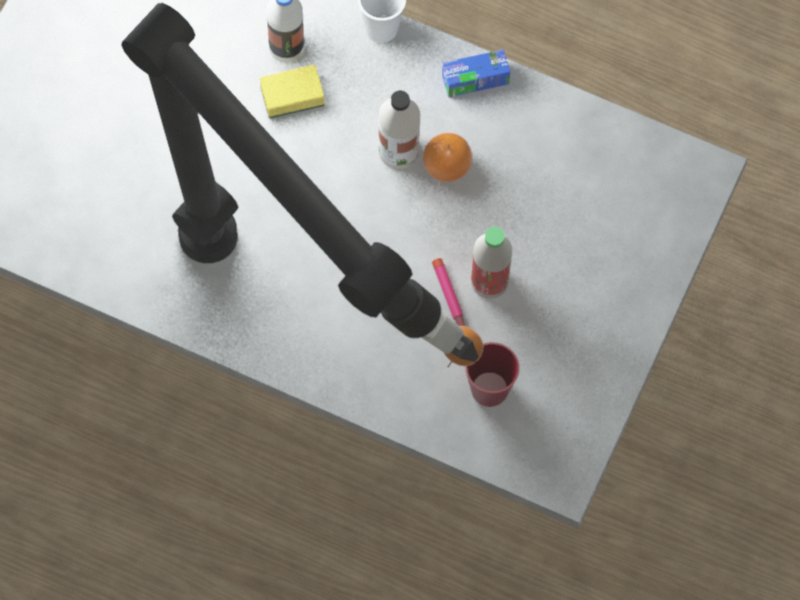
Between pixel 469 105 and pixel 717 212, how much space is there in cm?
43.6

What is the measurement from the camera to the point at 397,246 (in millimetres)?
4502

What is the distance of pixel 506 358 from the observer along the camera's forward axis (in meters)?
4.361

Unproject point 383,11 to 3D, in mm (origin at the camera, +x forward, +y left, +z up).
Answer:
(4647, 27, 472)

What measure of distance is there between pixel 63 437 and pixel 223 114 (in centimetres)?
145.4

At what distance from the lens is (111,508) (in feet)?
16.972

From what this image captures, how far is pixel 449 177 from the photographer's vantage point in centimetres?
450.2

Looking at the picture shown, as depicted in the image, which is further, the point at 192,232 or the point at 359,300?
the point at 192,232

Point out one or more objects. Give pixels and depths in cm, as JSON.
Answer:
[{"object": "box", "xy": [475, 73], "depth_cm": 456.9}, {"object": "cup", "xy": [381, 18], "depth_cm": 454.3}]

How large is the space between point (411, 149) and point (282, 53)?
27.9cm

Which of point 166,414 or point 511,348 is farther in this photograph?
point 166,414

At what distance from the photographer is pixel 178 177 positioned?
4275mm

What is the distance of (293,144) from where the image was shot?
456.8 centimetres

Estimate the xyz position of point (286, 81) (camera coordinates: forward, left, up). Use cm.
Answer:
(457.1, 18.3, 35.1)

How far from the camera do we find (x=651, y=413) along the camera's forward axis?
5.257 m

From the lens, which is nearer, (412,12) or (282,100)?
(282,100)

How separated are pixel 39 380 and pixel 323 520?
59.3cm

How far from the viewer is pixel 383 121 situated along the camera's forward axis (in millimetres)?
4433
